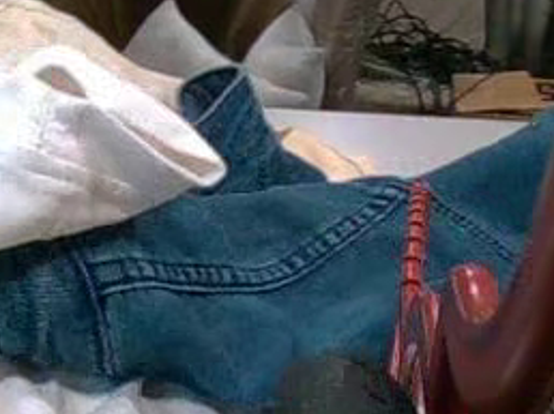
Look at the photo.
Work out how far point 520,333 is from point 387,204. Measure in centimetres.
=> 31.7 centimeters
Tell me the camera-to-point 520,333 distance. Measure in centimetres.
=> 5.5 centimeters
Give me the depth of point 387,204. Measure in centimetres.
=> 37.0 centimeters
